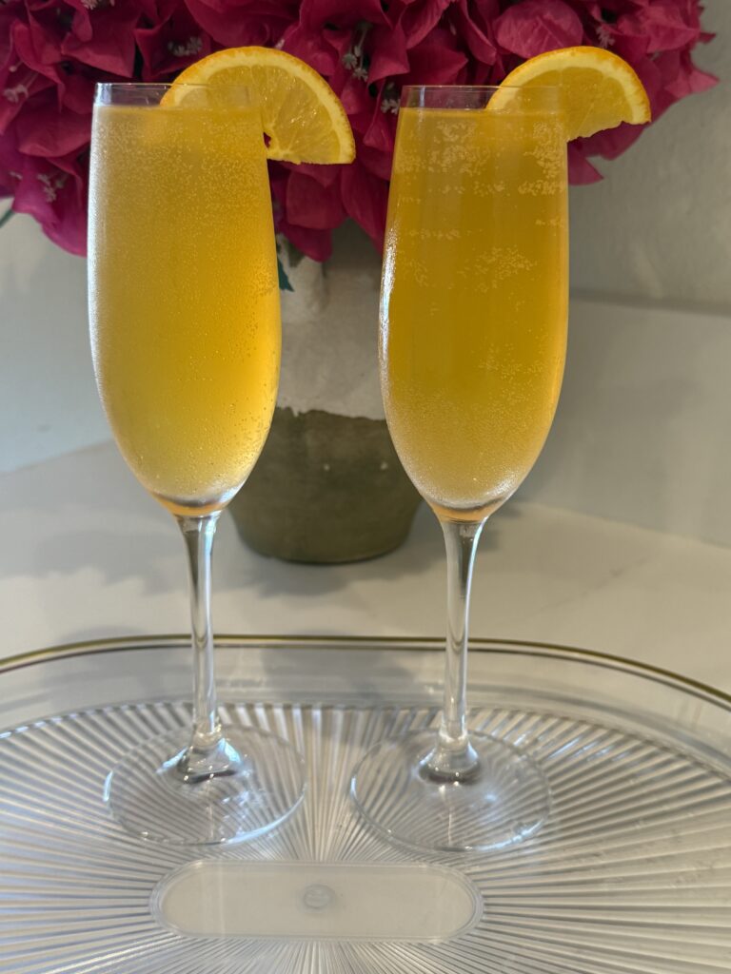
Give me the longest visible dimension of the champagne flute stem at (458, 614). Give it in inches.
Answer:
3.3 in, roughly.
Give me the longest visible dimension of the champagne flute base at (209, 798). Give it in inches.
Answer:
2.5 in, roughly.
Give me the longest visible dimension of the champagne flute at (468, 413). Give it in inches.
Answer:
8.7 in, roughly.
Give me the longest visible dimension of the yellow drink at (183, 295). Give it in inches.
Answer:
4.7 in, roughly.
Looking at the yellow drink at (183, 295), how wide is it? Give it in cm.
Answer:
roughly 5.4 cm
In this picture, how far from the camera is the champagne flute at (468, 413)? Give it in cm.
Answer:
The champagne flute at (468, 413) sits about 48.4 cm away.
